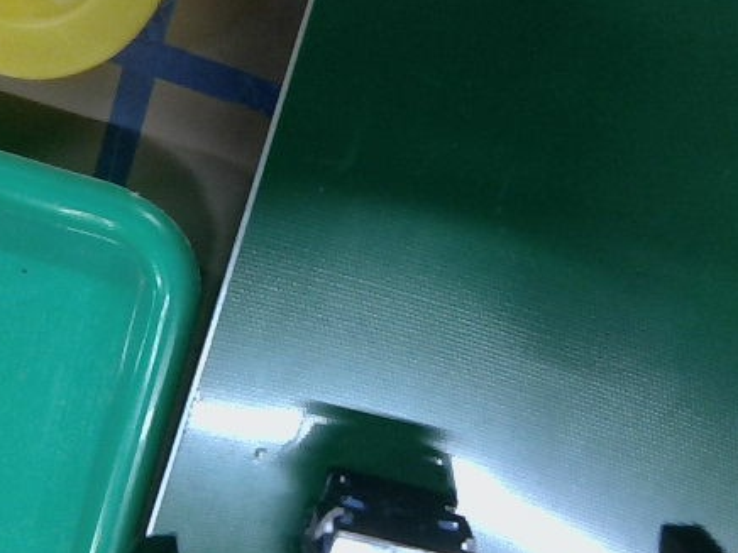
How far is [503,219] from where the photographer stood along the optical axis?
169 millimetres

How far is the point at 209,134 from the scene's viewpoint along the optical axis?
0.761 feet

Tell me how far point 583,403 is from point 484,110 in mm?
70

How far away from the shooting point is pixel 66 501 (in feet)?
0.84

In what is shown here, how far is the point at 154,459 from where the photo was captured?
0.23 meters

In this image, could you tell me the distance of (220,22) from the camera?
22.5 centimetres

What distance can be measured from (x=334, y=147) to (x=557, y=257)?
2.12 inches

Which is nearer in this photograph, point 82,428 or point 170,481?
point 170,481

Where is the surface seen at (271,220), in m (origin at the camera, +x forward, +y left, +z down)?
(0.168, 0.021, -0.012)

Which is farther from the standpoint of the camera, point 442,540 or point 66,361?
point 66,361

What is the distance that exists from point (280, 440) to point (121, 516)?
0.269 ft

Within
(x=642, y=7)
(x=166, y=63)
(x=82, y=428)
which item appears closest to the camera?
(x=642, y=7)

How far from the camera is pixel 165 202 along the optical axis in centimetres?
23.6

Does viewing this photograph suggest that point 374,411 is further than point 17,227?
No

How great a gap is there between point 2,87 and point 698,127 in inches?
7.39

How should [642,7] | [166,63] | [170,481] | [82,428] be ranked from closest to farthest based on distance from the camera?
[642,7], [170,481], [166,63], [82,428]

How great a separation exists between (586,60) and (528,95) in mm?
14

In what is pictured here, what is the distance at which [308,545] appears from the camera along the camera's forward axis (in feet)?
0.57

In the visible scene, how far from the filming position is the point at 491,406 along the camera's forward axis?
0.18 metres

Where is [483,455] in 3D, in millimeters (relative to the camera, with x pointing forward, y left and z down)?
(182, -26, 41)

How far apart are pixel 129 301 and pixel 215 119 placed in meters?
0.06

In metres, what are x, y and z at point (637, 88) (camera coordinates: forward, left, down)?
(0.164, -0.056, -0.039)

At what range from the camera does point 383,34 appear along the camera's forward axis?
0.16m
